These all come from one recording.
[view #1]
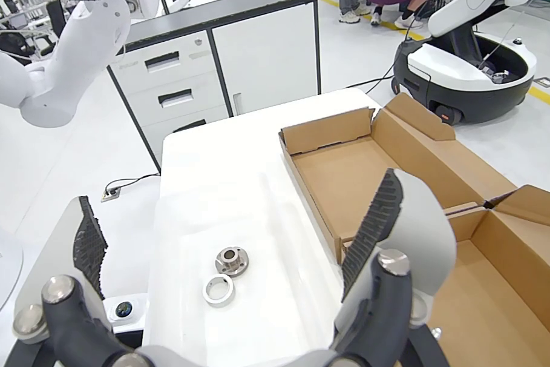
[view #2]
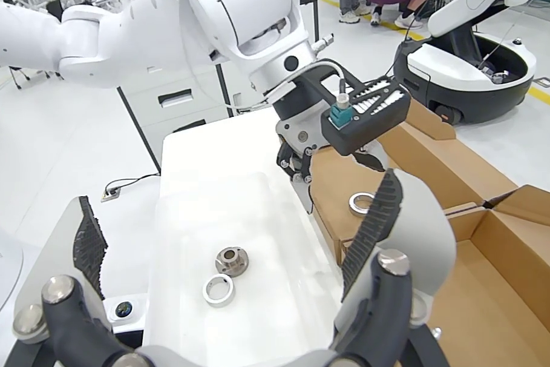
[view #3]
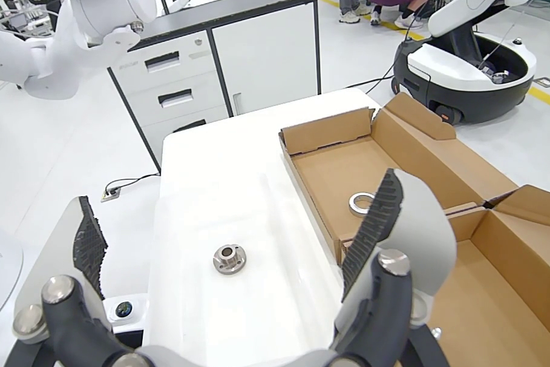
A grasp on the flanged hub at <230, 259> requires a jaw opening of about 5.5 cm.
